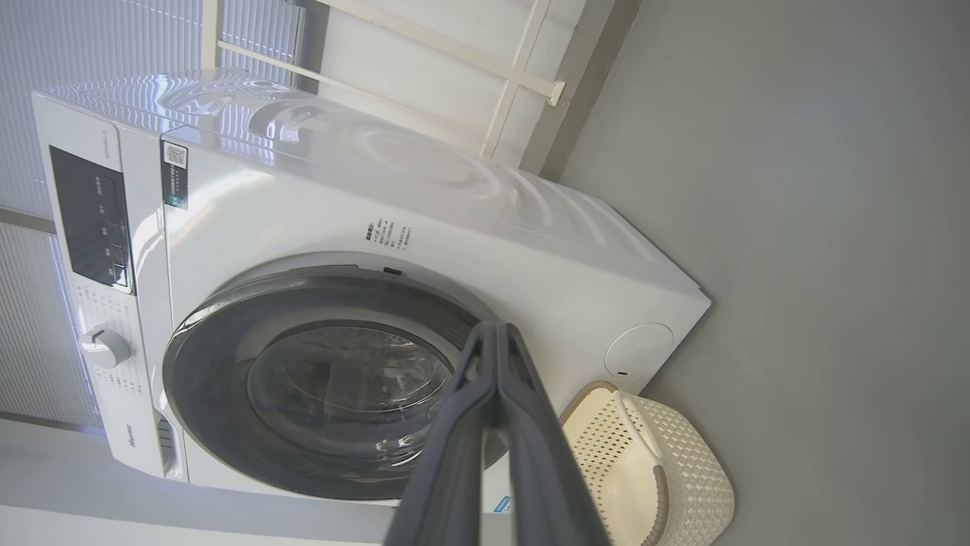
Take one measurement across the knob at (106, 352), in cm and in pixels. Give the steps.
Actual size ≈ 5.2 cm
Edge pixels: (91, 329), (115, 366)
Size in pixels = √((115 - 91)² + (366 - 329)²) = 44 px
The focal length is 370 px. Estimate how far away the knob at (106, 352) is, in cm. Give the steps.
Distance = focal length × actual size / size in pixels = 370 × 5.2 / 44 = 43.7 cm
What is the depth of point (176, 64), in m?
0.985
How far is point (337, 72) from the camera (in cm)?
102.7
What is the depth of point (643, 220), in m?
0.719
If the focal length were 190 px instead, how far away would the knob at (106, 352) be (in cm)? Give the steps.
Distance = focal length × actual size / size in pixels = 190 × 5.2 / 44 = 22.5 cm
